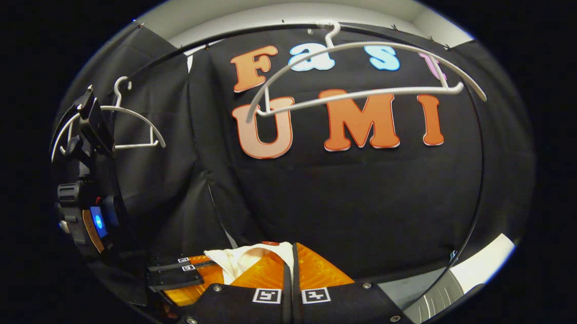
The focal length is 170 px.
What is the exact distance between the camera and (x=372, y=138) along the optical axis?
0.665 meters

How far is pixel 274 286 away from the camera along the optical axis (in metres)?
0.069

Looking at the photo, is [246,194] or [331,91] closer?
[331,91]

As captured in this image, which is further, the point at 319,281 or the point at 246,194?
the point at 246,194

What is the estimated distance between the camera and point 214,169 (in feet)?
2.679

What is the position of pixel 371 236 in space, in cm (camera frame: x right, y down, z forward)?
(43.5, 44.0, 70.1)

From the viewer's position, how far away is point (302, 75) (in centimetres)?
72.0

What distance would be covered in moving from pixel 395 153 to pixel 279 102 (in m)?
0.613

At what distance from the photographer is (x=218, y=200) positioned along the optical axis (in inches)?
32.80

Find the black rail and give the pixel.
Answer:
(246,32)

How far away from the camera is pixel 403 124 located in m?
0.637

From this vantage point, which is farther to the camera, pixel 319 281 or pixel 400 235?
pixel 400 235

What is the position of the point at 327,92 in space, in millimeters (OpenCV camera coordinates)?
(184, -376, 706)

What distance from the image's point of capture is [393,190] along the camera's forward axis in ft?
2.177

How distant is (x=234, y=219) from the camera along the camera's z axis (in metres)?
0.850

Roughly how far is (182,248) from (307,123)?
100.0 cm

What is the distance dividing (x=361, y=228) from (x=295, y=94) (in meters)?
0.815

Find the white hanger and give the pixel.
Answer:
(364, 71)

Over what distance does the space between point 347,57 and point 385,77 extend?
9.30 inches
